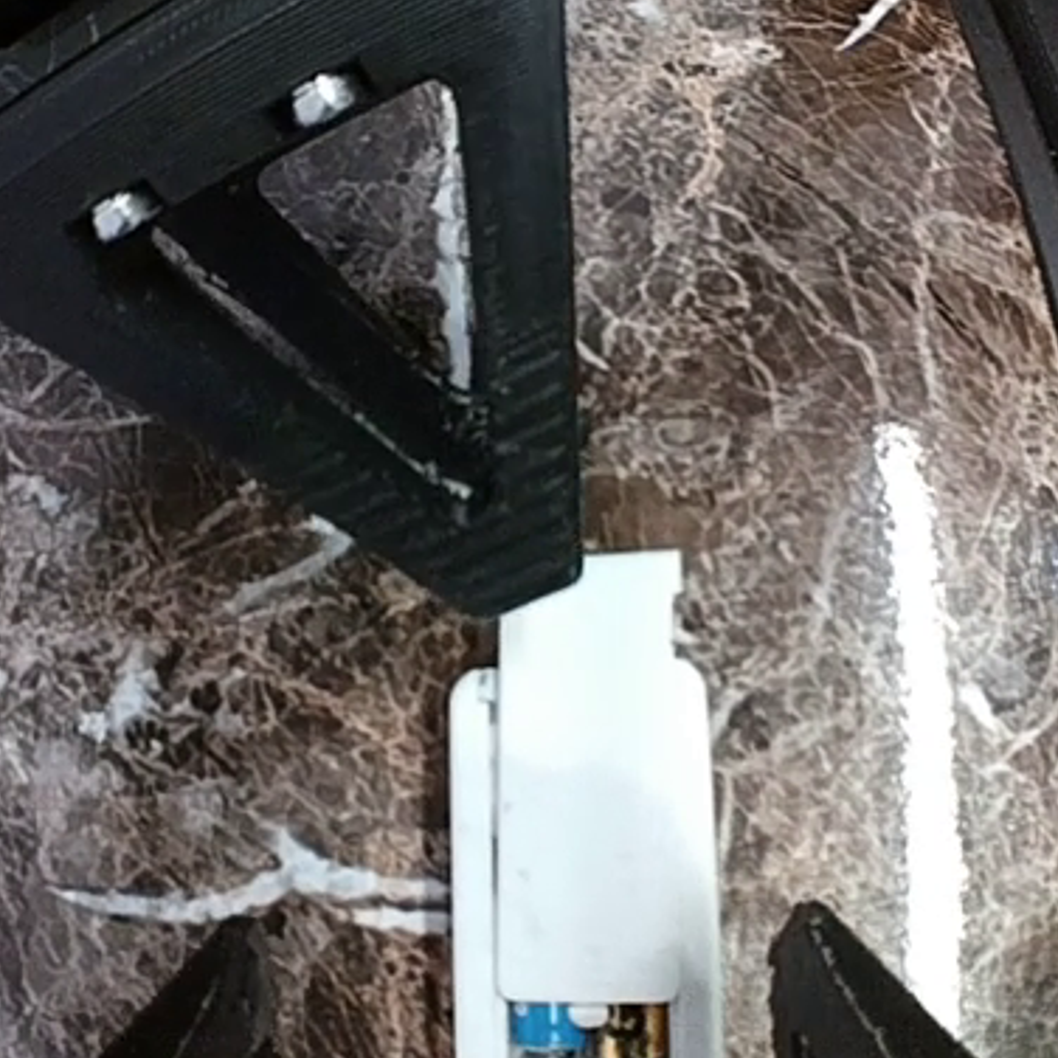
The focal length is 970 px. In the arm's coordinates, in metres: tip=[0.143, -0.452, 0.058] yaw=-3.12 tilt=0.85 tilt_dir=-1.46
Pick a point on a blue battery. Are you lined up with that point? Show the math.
Blue battery: pixel (544, 1028)
Where the gripper would land if lowered vertically: (548, 942)
Gap right in the picture ≈ 0.000 m
Gap up in the picture ≈ -0.012 m
Picture right, in the arm's axes = (cos(yaw), sin(yaw)) = (cos(-3.12), sin(-3.12)) = (-1.000, -0.022)
Picture up, in the arm's axes = (-sin(yaw), cos(yaw)) = (0.022, -1.000)
Move = gap right × picture right + gap up × picture up = 0.000 × (-1.000, -0.022) + (-0.012) × (0.022, -1.000) = (0.000, 0.012) m
New position = tip + move = (0.143, -0.452) + (0.000, 0.012) = (0.143, -0.440) m
Distance to move = √(0.000² + 0.012²) = 0.012 m
Lined up (within 0.02 m)? 0.012 < 0.02, so yes
